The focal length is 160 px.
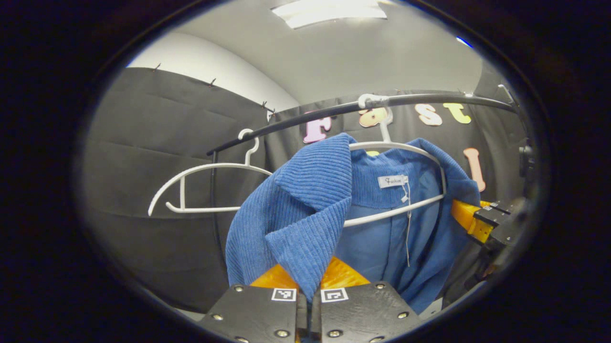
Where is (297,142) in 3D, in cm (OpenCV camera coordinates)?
(-6.3, -27.2, 112.9)

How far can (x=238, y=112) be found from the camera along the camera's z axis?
106.1 centimetres

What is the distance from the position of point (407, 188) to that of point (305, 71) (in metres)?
2.382

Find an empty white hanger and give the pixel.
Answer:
(200, 186)

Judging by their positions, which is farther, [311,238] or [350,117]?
[350,117]

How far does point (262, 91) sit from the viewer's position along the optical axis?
1.645 metres

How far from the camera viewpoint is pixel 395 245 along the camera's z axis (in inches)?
6.39

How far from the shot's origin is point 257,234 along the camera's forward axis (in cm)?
11.2

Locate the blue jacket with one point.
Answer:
(305, 214)

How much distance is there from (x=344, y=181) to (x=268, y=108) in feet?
4.983

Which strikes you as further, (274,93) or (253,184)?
(274,93)

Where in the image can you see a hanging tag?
(408, 238)

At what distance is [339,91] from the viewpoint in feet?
7.545

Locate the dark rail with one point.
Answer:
[429,100]

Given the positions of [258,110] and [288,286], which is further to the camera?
[258,110]

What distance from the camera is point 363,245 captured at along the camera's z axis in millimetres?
160

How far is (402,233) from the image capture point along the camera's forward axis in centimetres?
16.8

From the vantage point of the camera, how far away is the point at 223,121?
93.9 cm

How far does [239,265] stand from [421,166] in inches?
11.37

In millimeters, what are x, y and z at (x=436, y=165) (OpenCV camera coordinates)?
(218, -16, 184)

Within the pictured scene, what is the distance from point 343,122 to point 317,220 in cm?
106.3
